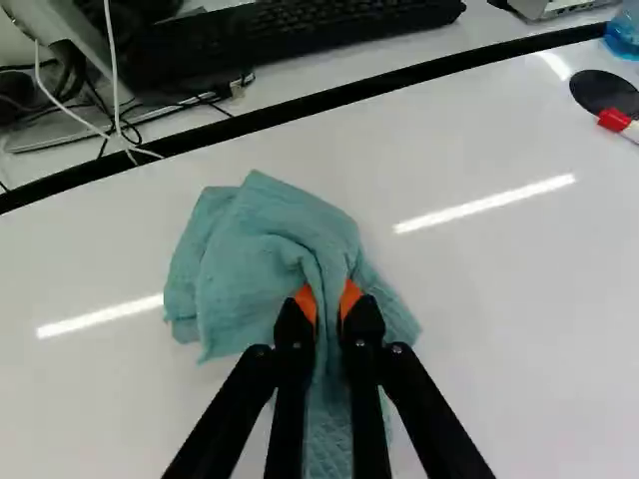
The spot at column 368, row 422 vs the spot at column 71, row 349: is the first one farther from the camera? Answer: no
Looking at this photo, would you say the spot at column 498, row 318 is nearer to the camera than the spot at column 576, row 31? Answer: yes
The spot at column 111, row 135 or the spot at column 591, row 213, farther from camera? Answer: spot at column 111, row 135
